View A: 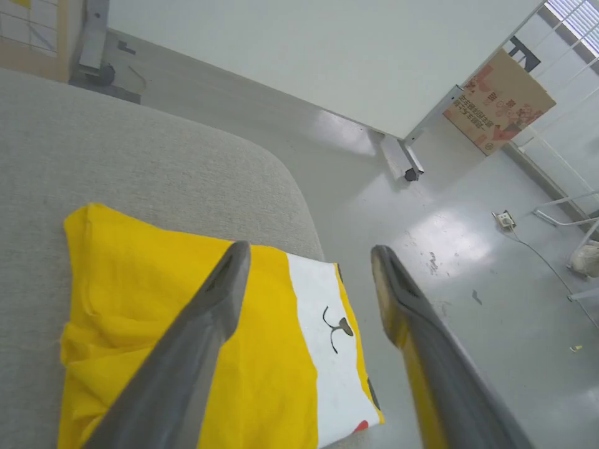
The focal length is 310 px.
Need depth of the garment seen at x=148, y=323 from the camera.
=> roughly 0.16 meters
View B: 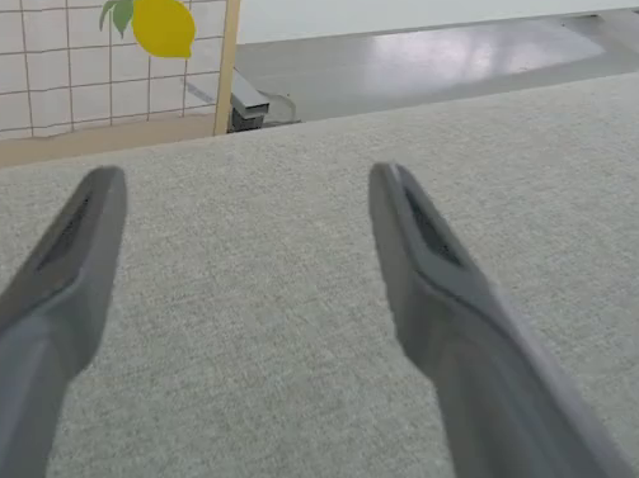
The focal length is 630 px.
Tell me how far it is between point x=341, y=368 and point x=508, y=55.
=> roughly 1.26 meters
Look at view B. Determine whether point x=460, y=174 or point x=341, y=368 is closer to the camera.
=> point x=341, y=368
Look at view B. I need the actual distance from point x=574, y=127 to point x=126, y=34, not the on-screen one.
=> roughly 0.54 meters
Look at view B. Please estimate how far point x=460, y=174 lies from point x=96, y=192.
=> roughly 0.20 meters
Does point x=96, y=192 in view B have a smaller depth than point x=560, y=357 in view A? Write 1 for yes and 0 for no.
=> 1
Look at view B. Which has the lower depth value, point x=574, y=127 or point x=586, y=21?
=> point x=574, y=127
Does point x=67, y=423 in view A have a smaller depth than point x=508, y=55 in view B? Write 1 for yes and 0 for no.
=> 1
